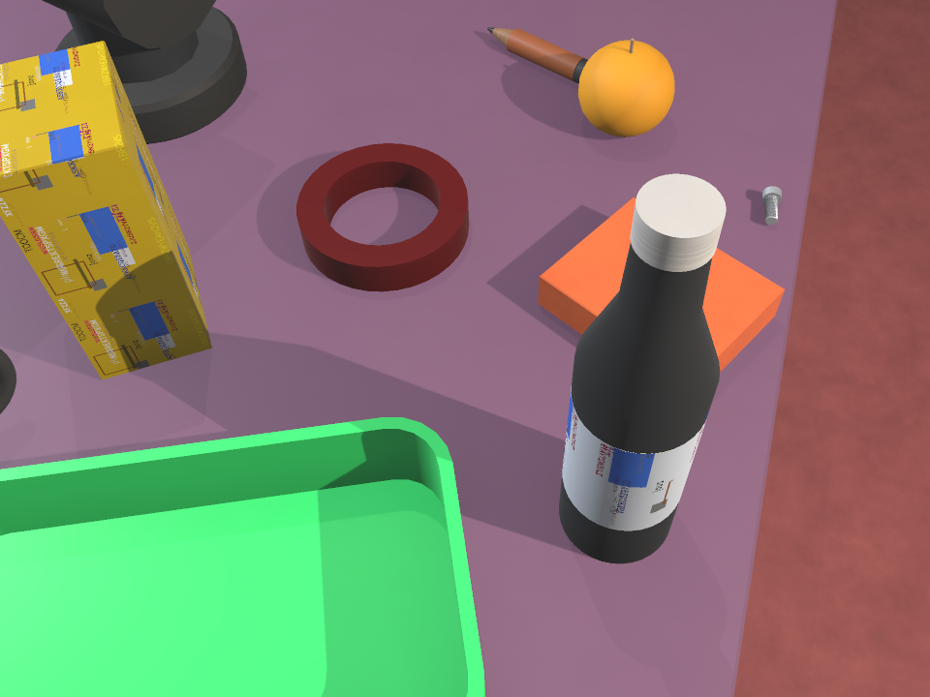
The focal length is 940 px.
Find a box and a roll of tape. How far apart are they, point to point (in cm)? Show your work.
Box: pixel (95, 211), depth ~ 46.6 cm
Roll of tape: pixel (391, 258), depth ~ 58.1 cm
Difference in the image plane ~ 13.9 cm
Depth difference = 58.1 - 46.6 = 11.5 cm
Total distance = sqrt(difference in the image plane**2 + depth difference**2) = sqrt(13.9**2 + 11.5**2) = 18.0 cm
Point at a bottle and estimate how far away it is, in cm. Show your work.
Position in the image: (643, 378)
Edge pixels: (576, 346), (715, 390)
Size in the image = sqrt((715 - 576)**2 + (390 - 346)**2) = 146 px
Physical size ~ 5.8 cm
Depth = focal length * physical size / size in the image = 940 * 5.8 / 146 = 37.3 cm
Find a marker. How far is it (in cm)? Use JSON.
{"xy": [541, 52], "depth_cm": 70.9}
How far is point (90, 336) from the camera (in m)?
0.531
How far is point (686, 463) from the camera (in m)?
0.415
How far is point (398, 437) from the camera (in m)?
0.477
